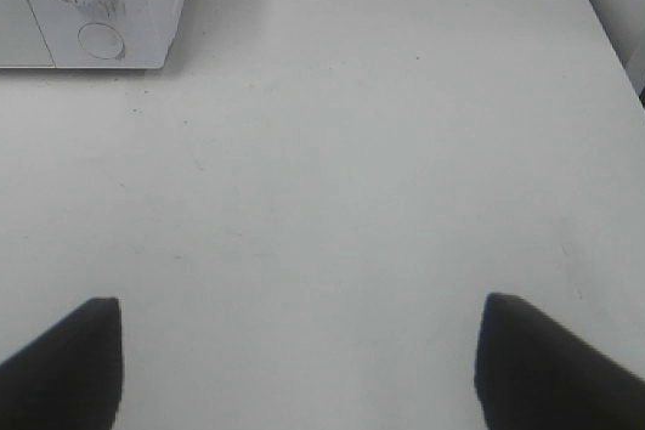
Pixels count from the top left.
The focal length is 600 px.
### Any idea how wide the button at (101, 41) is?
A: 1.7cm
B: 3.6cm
B

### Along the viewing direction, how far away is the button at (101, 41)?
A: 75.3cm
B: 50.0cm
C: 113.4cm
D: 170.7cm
B

